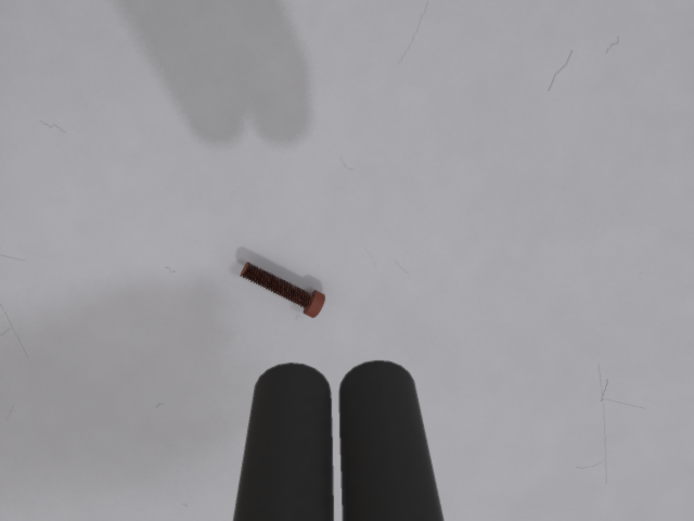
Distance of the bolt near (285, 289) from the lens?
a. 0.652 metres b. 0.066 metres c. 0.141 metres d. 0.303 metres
c. 0.141 metres

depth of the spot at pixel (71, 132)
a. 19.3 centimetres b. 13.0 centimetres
b. 13.0 centimetres

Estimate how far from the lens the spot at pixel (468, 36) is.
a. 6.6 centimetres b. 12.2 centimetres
b. 12.2 centimetres

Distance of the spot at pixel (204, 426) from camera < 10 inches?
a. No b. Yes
b. Yes

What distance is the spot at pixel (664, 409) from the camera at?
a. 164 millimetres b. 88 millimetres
a. 164 millimetres

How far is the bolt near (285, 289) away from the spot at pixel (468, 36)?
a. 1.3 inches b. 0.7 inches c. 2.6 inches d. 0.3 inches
c. 2.6 inches

